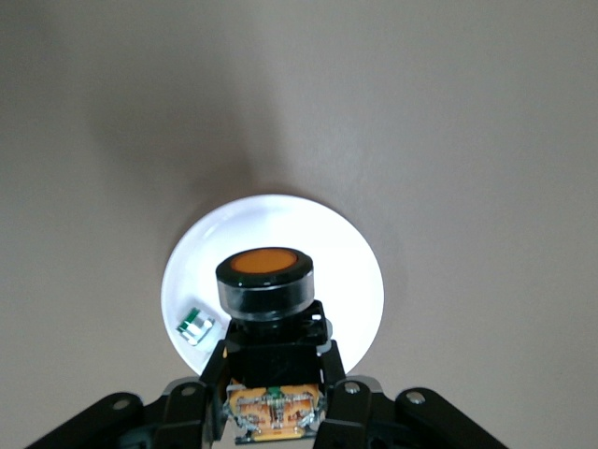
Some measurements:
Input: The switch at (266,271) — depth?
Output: Looks like 5.1 inches.
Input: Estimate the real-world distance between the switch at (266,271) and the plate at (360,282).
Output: My estimate is 7.7 inches.
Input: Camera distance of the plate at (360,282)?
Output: Around 12.3 inches.
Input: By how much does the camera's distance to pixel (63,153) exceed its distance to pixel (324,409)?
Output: Around 5.8 inches deeper.
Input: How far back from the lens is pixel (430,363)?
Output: I'd estimate 13.5 inches.
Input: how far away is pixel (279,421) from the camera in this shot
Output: The camera is 5.0 inches from pixel (279,421).
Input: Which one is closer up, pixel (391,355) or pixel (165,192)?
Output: Closer: pixel (165,192)
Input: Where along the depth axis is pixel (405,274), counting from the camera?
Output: Around 12.6 inches.
